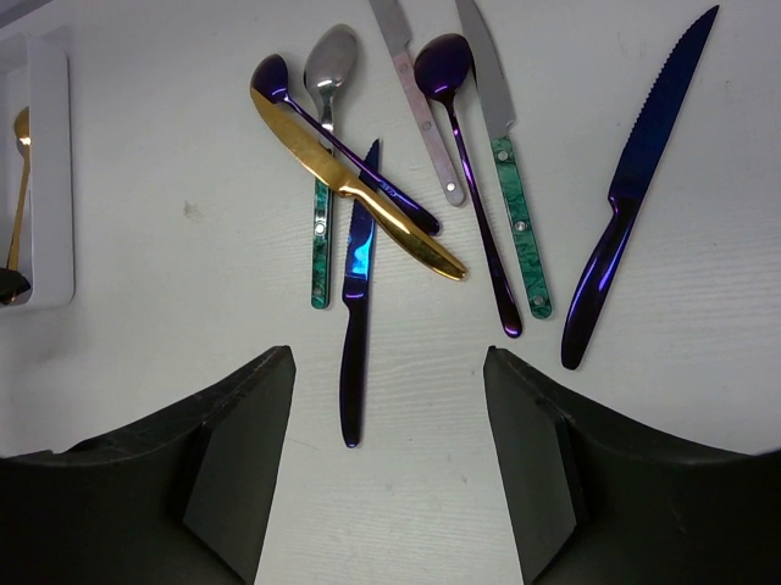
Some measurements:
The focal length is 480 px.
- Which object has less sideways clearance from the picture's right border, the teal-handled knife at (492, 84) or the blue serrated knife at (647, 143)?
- the blue serrated knife
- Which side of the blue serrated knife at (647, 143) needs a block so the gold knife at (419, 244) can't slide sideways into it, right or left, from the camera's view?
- left
